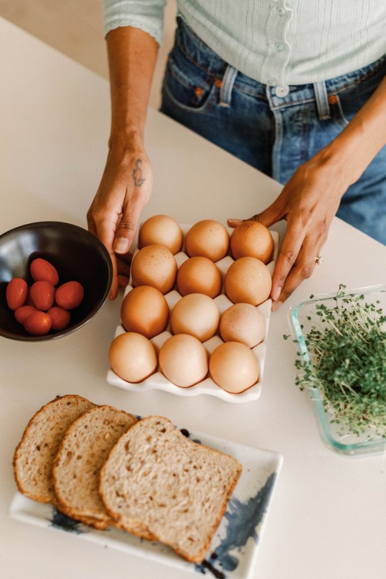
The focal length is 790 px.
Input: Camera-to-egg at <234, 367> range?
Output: Estimated at 0.721 m.
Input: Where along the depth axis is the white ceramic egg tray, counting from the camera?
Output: 0.757 m, roughly.
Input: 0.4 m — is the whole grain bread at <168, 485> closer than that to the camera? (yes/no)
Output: no
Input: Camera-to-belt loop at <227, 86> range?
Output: The belt loop at <227, 86> sits about 0.942 m away.
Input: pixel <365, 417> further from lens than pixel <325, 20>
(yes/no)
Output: no
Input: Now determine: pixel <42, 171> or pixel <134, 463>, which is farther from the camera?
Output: That's pixel <42, 171>.
